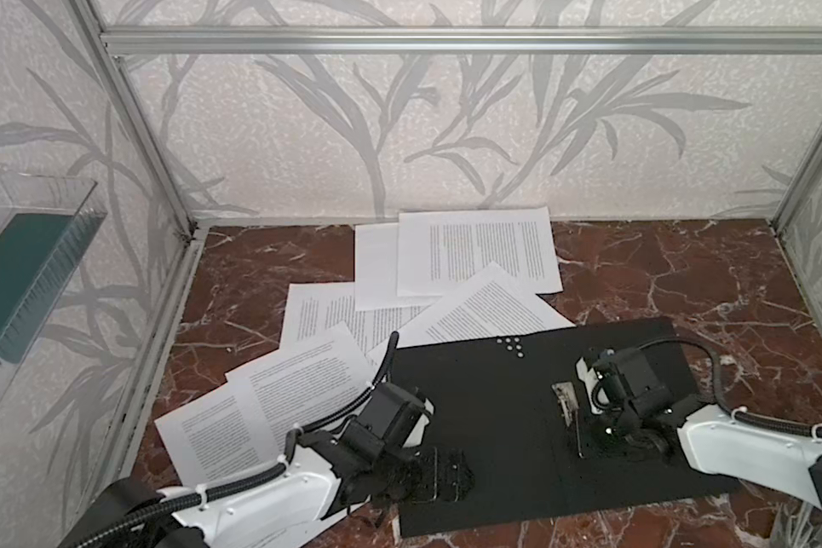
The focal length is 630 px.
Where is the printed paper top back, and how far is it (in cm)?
(439, 251), 119.1 cm
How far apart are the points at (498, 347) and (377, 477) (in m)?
0.419
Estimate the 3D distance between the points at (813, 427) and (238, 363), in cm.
82.6
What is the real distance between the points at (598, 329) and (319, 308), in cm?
49.2
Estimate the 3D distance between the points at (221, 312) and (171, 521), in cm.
68.2
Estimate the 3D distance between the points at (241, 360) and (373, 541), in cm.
37.3
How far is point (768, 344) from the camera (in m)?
1.065
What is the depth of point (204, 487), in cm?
48.6
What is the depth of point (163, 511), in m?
0.470
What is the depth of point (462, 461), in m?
0.797
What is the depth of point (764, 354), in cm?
105.2
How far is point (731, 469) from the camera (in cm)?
61.8
